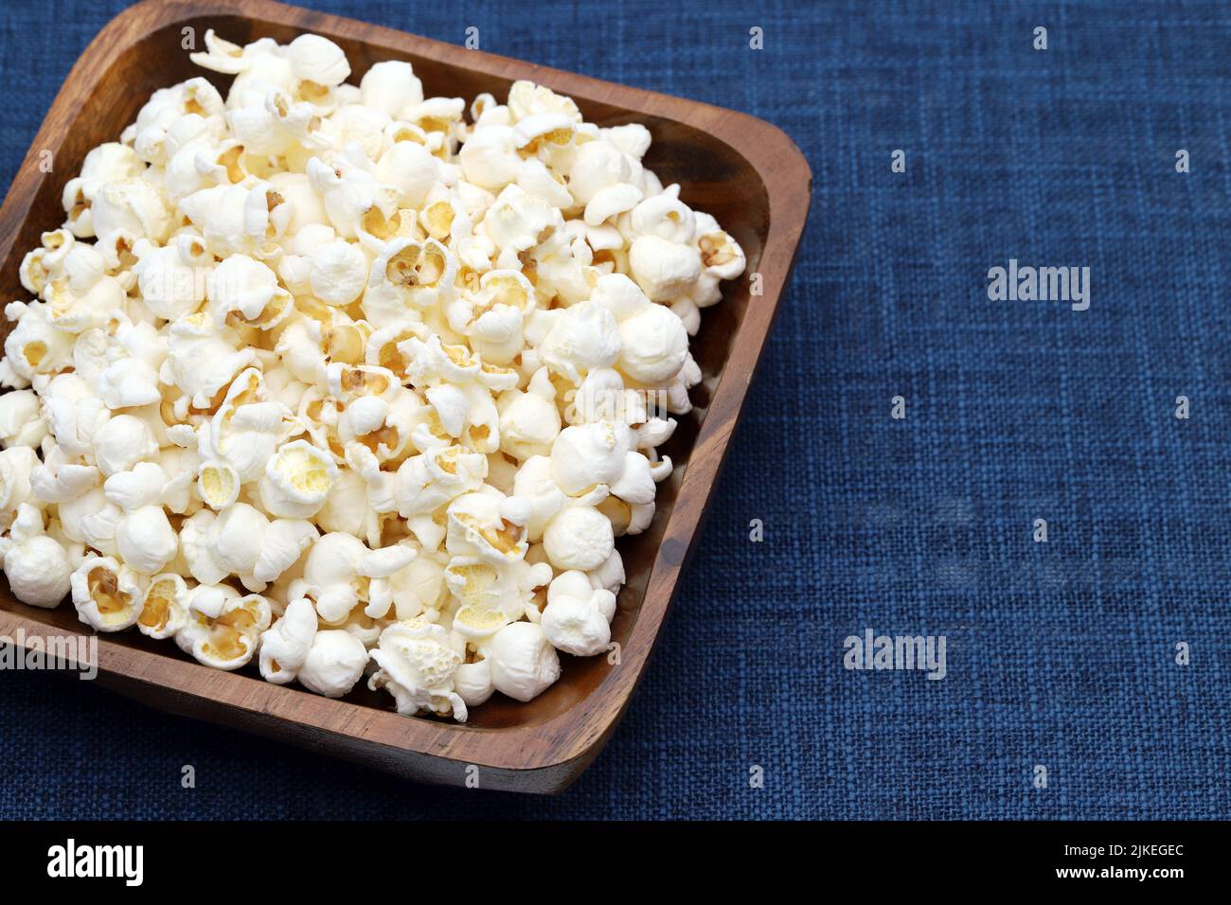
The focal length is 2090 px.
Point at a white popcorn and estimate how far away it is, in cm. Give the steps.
Location: (419, 668)
Opposite edges: (389, 626), (459, 721)
Apparent span = sqrt((459 - 389)^2 + (721 - 626)^2) = 118 px
True span: about 3.0 cm
Depth = focal length * true span / apparent span = 2090 * 3.0 / 118 = 53.1 cm
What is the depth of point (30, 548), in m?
0.54
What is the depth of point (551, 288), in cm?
55.5
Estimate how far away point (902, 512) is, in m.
0.63
